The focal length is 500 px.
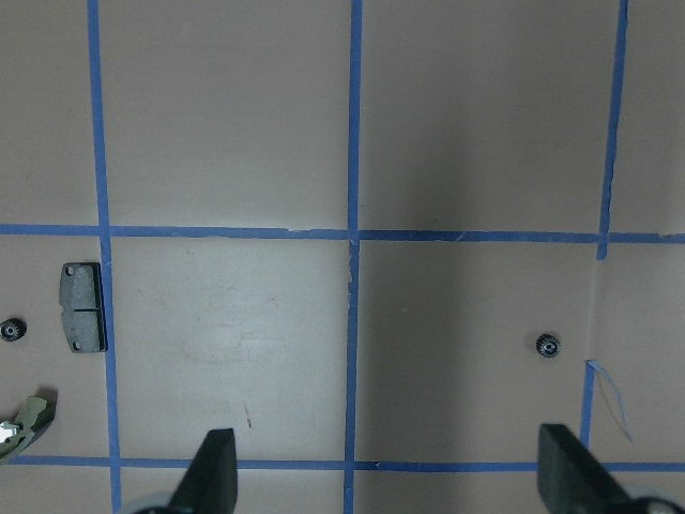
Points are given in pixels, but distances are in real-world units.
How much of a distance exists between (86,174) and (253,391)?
26.1 cm

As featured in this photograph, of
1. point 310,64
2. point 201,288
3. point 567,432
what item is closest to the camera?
point 567,432

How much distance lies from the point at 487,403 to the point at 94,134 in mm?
458

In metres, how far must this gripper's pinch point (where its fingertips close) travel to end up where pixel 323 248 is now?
0.324

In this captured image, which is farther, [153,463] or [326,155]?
[153,463]

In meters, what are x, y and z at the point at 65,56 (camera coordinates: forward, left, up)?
(0.445, 0.251, 0.182)

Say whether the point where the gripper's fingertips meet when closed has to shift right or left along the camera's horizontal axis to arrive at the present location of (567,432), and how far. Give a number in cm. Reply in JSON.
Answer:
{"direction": "right", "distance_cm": 4.9}

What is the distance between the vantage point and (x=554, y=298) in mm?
486

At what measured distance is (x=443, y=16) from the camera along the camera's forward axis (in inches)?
17.43

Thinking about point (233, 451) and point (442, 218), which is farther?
point (442, 218)

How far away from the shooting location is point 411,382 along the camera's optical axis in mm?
499

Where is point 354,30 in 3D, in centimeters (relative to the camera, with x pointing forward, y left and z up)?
(44.4, -0.8, 20.4)

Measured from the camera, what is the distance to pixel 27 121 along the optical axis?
1.487ft

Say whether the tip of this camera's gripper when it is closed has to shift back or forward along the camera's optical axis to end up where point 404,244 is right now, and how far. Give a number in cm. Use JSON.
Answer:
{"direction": "forward", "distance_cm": 31.5}

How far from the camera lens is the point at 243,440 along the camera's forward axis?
0.507 meters

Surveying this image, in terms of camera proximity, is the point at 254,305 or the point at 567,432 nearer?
the point at 567,432

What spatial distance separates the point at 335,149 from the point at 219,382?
256 millimetres

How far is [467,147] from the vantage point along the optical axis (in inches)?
18.17

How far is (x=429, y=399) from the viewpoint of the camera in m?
0.502

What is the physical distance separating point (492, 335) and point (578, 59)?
0.881 ft

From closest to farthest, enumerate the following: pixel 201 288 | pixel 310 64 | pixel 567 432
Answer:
pixel 567 432, pixel 310 64, pixel 201 288

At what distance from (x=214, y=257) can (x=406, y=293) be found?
0.188 meters

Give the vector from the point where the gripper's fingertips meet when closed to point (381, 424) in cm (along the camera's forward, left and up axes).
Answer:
(34.5, -2.4, -11.1)

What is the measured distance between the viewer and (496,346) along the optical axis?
493 mm

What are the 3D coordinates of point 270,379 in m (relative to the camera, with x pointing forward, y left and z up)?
(0.496, 0.075, -0.121)

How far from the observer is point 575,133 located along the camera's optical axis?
46.0 centimetres

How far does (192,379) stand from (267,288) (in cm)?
12.1
